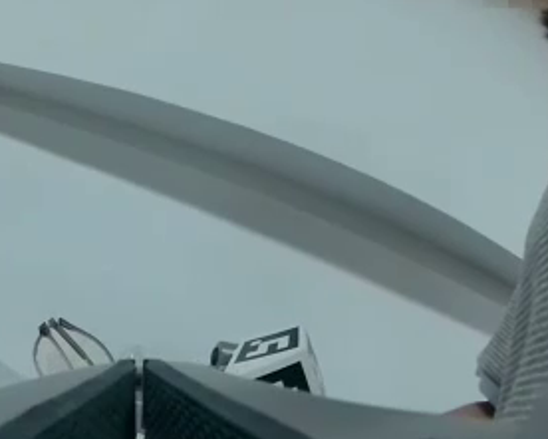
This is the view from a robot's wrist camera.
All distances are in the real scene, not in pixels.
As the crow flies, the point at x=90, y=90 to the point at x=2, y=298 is 0.599 m.
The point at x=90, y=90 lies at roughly 0.598 m from the camera.
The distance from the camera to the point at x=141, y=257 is 0.653 m.
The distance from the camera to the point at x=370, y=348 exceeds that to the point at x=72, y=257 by 0.144 m.
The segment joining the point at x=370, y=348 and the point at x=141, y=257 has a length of 0.592 m.
